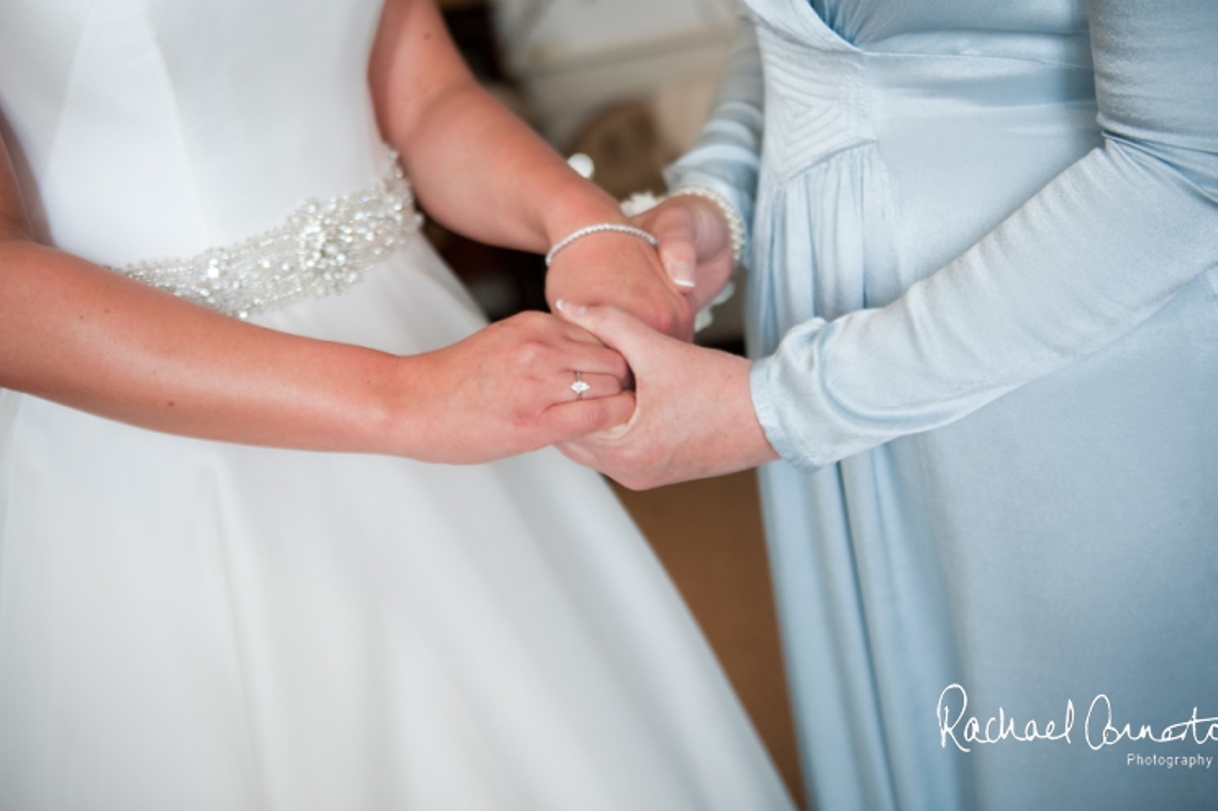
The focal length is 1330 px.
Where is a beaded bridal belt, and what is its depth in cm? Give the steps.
Pixel: (294, 251)
Edge pixels: (140, 280), (415, 208)
Size in the image = √((415 - 140)² + (280 - 208)²) = 284 px
True size ≈ 14.4 cm
Depth = focal length · true size / size in the image = 1330 · 14.4 / 284 = 67.4 cm
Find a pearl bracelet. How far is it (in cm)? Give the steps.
Pixel: (705, 194)
Edge pixels: (631, 195), (745, 228)
Size in the image = √((745 - 631)² + (228 - 195)²) = 119 px
True size ≈ 6.5 cm
Depth = focal length · true size / size in the image = 1330 · 6.5 / 119 = 72.6 cm
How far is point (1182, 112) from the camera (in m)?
0.497
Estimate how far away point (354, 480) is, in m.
0.628
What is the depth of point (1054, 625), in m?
0.606
